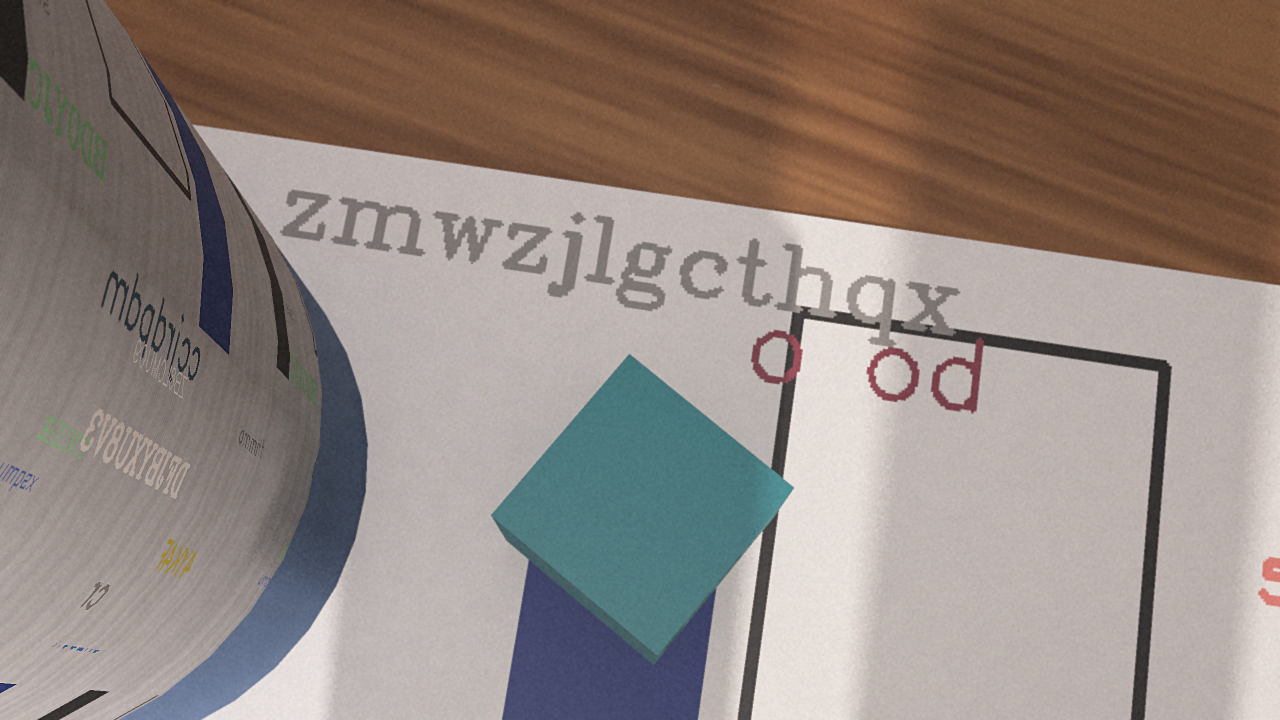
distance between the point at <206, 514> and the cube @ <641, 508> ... 6.9 cm
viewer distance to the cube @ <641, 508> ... 22.0 cm
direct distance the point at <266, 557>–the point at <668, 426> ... 5.8 cm
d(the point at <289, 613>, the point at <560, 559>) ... 4.1 cm
